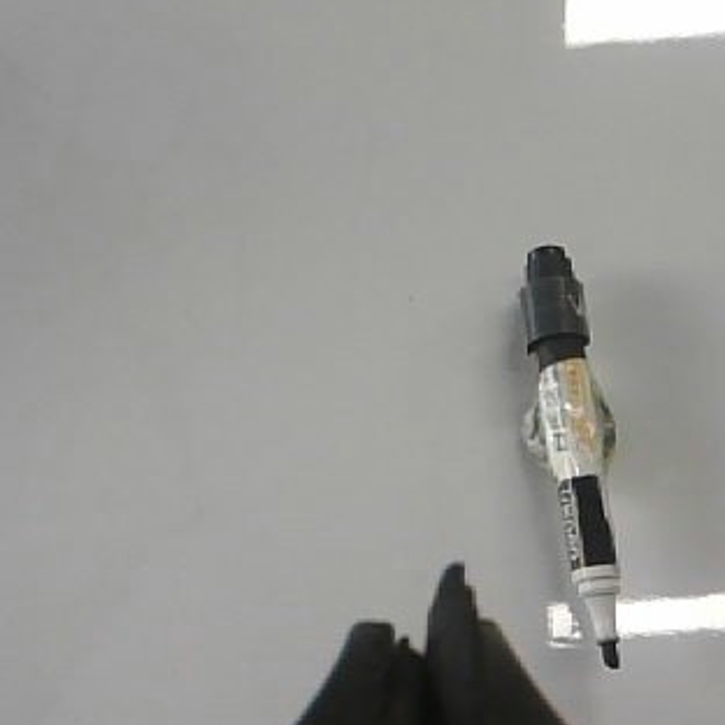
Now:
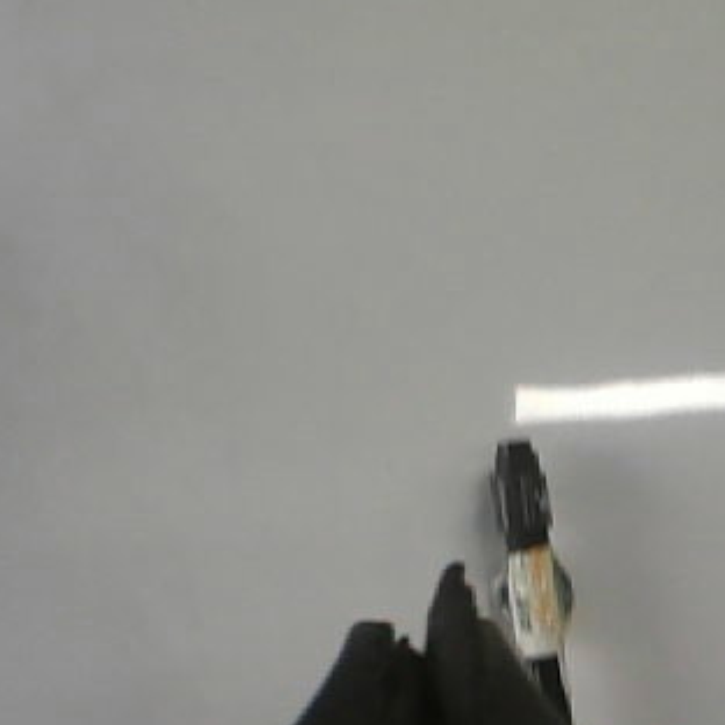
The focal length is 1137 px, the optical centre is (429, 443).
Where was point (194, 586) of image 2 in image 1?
[188, 425]
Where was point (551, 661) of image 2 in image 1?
[591, 481]
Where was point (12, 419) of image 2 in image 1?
[6, 249]
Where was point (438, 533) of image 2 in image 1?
[461, 370]
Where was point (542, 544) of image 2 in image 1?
[579, 360]
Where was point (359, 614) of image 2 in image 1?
[370, 457]
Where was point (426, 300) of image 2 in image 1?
[452, 134]
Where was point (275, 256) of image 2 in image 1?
[295, 92]
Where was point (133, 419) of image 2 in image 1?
[135, 250]
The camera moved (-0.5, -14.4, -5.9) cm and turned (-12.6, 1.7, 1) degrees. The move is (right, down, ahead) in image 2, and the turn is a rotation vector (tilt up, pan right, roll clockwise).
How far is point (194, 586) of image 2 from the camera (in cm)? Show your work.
In image 1: (188, 425)
Lens distortion: small
With the camera's turn undone = (188, 425) rotated by (12.6, -1.7, -1) degrees = (143, 174)
Shift in y = 174 − 586 = -412 px
Pixels from centre = 174 − 443 = -269 px
Depth = (focal length × move down − pixels from centre × move ahead) ÷ shift = (1137 × (-14.4) − (-269) × (-5.9)) ÷ (-412) = (-16372.8 − 1587.1) ÷ (-412) = -17959.9 ÷ (-412) = 43.6 cm
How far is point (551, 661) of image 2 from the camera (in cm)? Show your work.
In image 1: (591, 481)
Lens distortion: small
With the camera's turn undone = (591, 481) rotated by (12.6, -1.7, -1) degrees = (558, 226)
Shift in y = 226 − 661 = -435 px
Pixels from centre = 226 − 443 = -217 px
Depth = (focal length × move down − pixels from centre × move ahead) ÷ shift = (1137 × (-14.4) − (-217) × (-5.9)) ÷ (-435) = (-16372.8 − 1280.3) ÷ (-435) = -17653.1 ÷ (-435) = 40.6 cm
